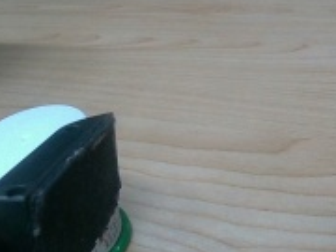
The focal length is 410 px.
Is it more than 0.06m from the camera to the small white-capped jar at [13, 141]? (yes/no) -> Yes
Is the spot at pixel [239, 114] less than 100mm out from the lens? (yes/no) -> No
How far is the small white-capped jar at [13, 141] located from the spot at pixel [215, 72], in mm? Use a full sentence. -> The real-world distance between the small white-capped jar at [13, 141] and the spot at pixel [215, 72] is approximately 147mm.
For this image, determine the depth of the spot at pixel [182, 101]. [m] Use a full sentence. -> From where the picture was taken, the spot at pixel [182, 101] is about 0.240m away.
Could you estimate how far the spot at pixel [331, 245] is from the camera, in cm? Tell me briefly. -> The spot at pixel [331, 245] is at a depth of 14.3cm.
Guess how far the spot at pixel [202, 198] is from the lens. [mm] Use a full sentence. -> From the lens, the spot at pixel [202, 198] is about 175mm away.
